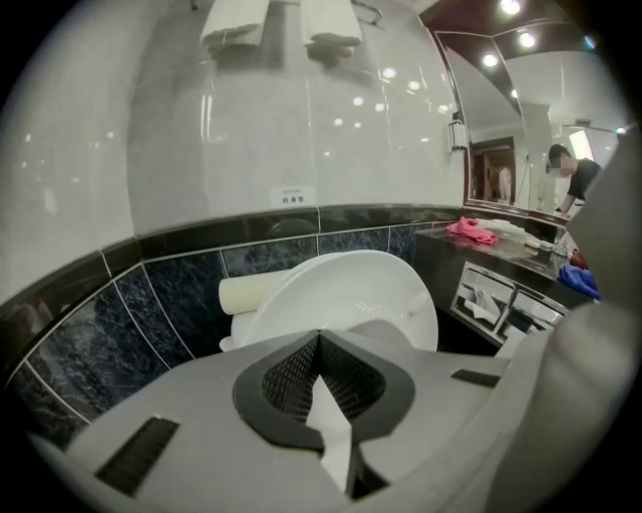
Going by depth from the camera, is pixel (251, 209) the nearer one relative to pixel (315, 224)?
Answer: Yes.
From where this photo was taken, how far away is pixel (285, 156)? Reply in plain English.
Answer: Somewhere near 288 mm.
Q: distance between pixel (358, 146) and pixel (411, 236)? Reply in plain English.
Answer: Approximately 335 mm.
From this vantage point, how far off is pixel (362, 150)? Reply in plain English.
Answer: I'd estimate 331 mm.
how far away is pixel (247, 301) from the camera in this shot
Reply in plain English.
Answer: The depth is 298 mm.
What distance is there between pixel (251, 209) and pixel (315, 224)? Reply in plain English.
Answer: 149 mm or so.
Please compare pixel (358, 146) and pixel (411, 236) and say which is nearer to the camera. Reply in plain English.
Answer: Pixel (358, 146) is closest.
